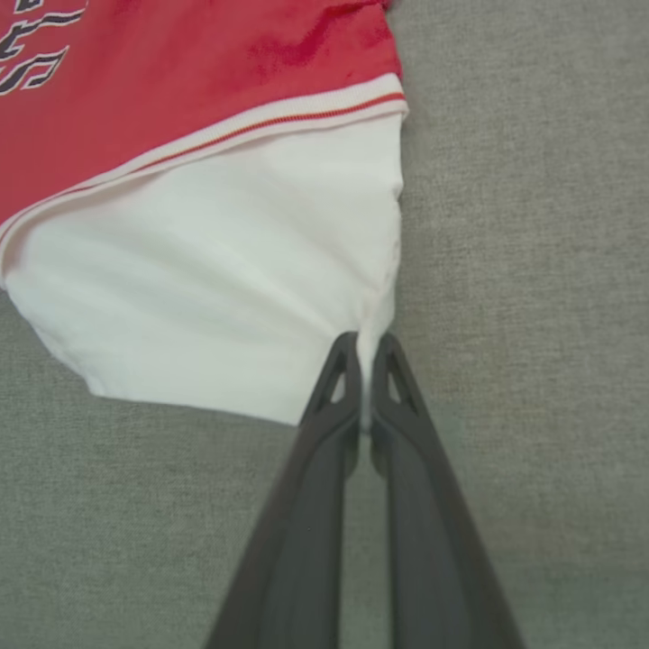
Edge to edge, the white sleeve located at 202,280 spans 13.3 centimetres.
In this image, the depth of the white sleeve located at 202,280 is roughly 15.0 centimetres.
